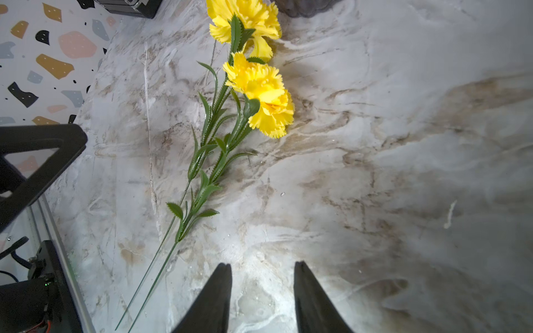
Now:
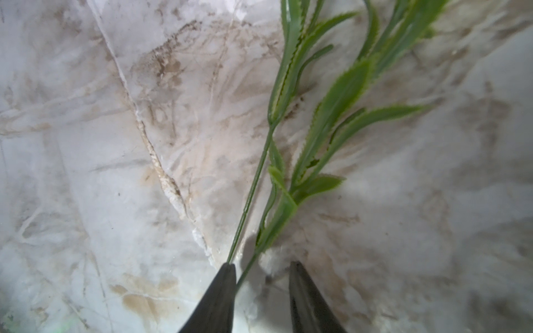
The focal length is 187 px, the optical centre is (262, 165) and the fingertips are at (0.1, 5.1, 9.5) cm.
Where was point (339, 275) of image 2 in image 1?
[204, 255]
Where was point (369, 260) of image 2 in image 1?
[215, 250]
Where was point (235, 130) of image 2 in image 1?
[183, 176]
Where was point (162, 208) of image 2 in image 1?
[148, 207]
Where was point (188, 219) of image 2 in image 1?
[156, 215]
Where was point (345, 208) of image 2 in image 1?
[212, 223]
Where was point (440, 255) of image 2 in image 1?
[239, 253]
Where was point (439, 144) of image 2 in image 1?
[249, 201]
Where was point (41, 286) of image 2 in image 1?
[89, 238]
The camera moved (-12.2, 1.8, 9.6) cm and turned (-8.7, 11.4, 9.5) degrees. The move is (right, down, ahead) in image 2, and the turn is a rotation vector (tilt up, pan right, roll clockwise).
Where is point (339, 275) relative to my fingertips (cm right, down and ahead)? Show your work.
Match in image 1: (204, 255)
Lens distortion: small
Without the rotation = (204, 255) rotated by (8.7, -11.4, -9.5) degrees = (180, 239)
Disparity in x = 180 - 339 = -159 px
Pixels from centre = 180 - 262 = -82 px
Depth = (focal length * move right - pixels from centre * move ahead) / disparity = (187 * (-12.2) - (-82) * 9.6) / (-159) = (-2281.4 - (-787.2)) / (-159) = -1494.2 / (-159) = 9.4 cm
Right of the camera ≈ 3.9 cm
Down from the camera ≈ 5.2 cm
From the fingertips = (right, down, depth) - fingertips = (3.9, 5.2, 9.4) - (0.1, 5.1, 9.5) = (3.8, 0.1, -0.1) cm
If I closed now, would that point be between the fingertips? maybe
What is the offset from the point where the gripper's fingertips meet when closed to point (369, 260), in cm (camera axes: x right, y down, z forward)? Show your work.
Match in image 1: (215, 250)
Lens distortion: small
Without the rotation = (215, 250) rotated by (8.7, -11.4, -9.5) degrees = (190, 231)
Disparity in x = 190 - 369 = -179 px
Pixels from centre = 190 - 262 = -72 px
Depth = (focal length * move right - pixels from centre * move ahead) / disparity = (187 * (-12.2) - (-72) * 9.6) / (-179) = (-2281.4 - (-691.2)) / (-179) = -1590.2 / (-179) = 8.9 cm
Right of the camera ≈ 5.1 cm
Down from the camera ≈ 4.2 cm
From the fingertips = (right, down, depth) - fingertips = (5.1, 4.2, 8.9) - (0.1, 5.1, 9.5) = (5.0, -0.9, -0.6) cm
If I closed now, would that point be between the fingertips? no
